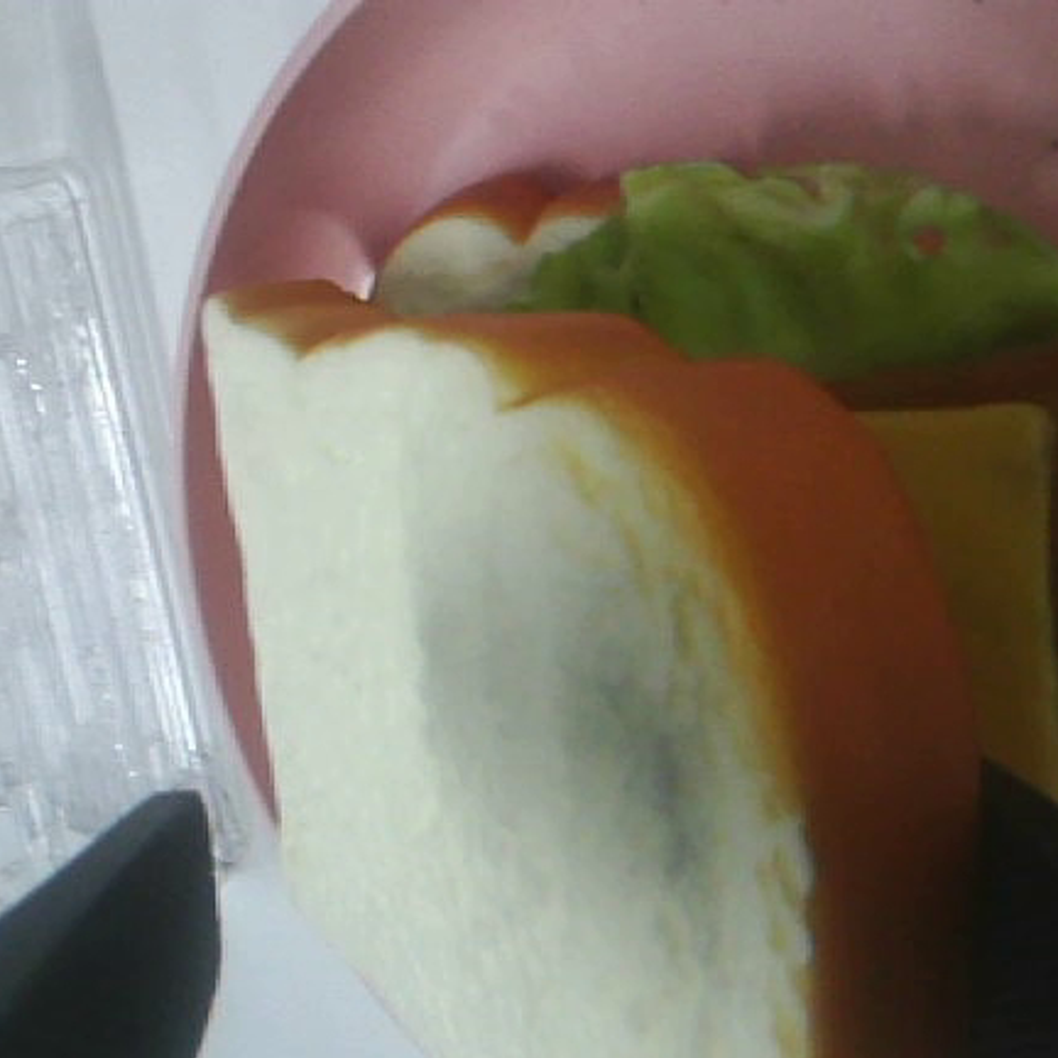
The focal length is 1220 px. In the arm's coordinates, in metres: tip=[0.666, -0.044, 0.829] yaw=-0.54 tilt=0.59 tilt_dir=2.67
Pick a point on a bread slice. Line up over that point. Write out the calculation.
Bread slice: at (615, 674)
Going straight down, the gripper lands at: (592, 957)
Error right in the image ≈ 0.001 m
Error up in the image ≈ 0.031 m
Image right, in the arm's axes = (cos(yaw), sin(yaw)) = (cos(-0.54), sin(-0.54)) = (0.858, -0.514)
Image up, in the arm's axes = (-sin(yaw), cos(yaw)) = (0.514, 0.858)
Move = error right * image right + error up * image up = 0.001 * (0.858, -0.514) + 0.031 * (0.514, 0.858) = (0.017, 0.026) m
New position = tip + move = (0.666, -0.044) + (0.017, 0.026) = (0.683, -0.018) m
Distance to move = sqrt(0.017^2 + 0.026^2) = 0.031 m
Lined up to begin with (within 0.02 m)? 0.031 >= 0.02, so no
